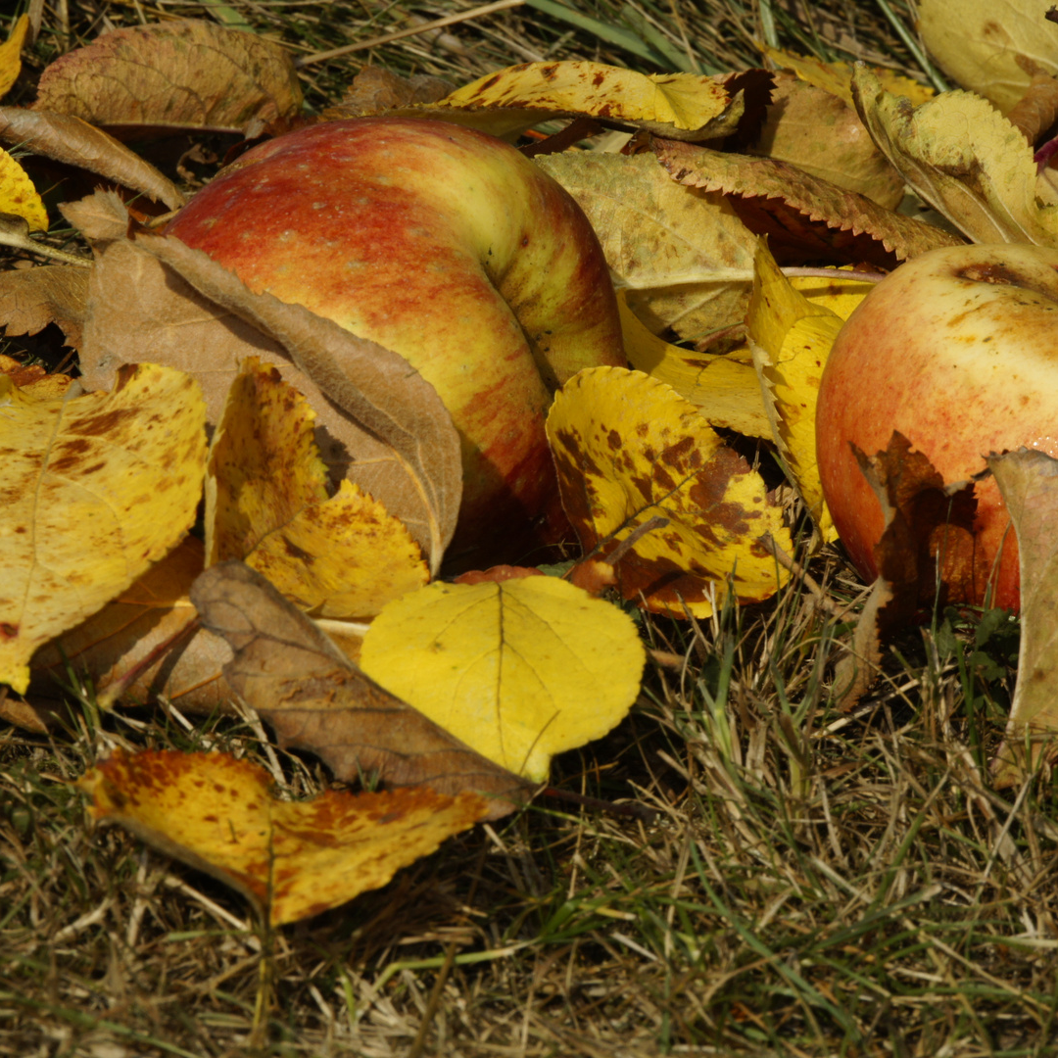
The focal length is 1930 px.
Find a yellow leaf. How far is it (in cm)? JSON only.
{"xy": [273, 829], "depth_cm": 25.4}
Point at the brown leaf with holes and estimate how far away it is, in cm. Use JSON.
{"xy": [284, 338], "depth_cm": 28.2}
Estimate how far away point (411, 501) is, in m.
0.300
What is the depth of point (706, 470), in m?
0.303
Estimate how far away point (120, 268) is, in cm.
30.5
